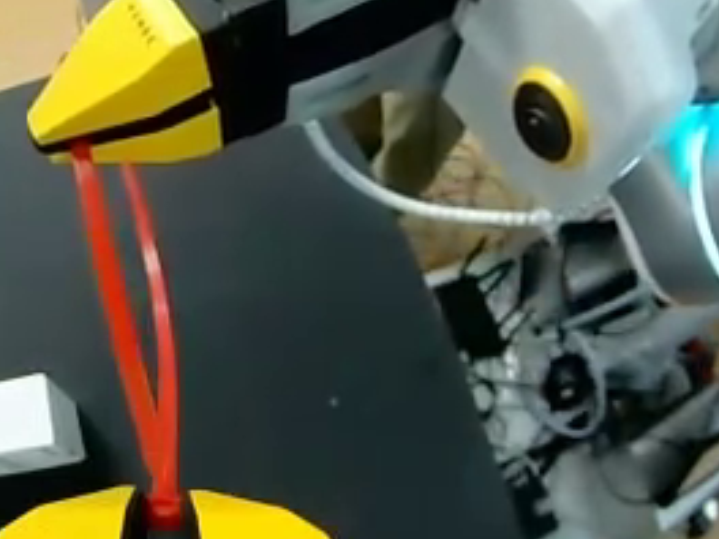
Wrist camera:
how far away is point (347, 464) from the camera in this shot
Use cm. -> about 54.6 cm
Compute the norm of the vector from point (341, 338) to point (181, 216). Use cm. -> about 22.8 cm
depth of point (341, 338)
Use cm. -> about 60.2 cm
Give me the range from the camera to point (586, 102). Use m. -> about 0.133 m
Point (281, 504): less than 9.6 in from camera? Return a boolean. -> false
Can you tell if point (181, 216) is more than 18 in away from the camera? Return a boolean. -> true
